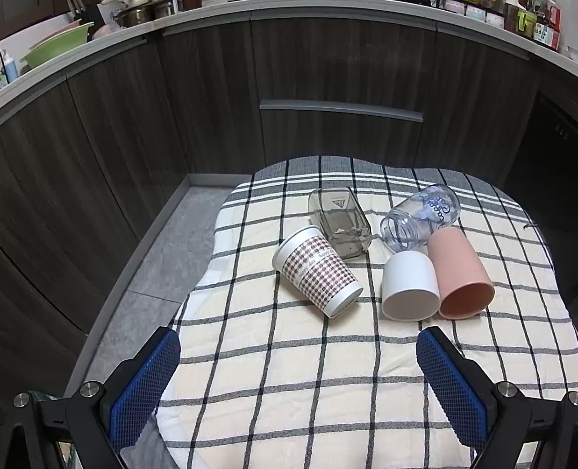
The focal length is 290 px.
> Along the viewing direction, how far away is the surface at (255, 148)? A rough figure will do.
1.12 meters
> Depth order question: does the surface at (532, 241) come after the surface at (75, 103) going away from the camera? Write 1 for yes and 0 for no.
0
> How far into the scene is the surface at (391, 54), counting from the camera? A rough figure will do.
0.75 meters
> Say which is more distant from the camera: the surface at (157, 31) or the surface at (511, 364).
the surface at (157, 31)
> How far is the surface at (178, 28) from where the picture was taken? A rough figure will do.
0.78 meters
